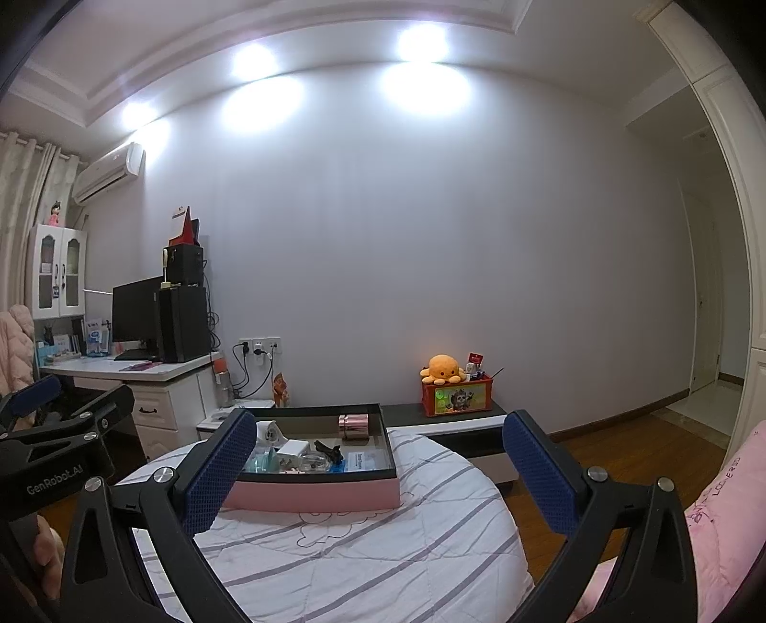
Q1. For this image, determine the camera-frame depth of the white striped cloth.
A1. Somewhere near 8.6 in.

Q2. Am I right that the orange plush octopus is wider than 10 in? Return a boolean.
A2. false

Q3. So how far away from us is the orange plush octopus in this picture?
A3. That's 52.1 in.

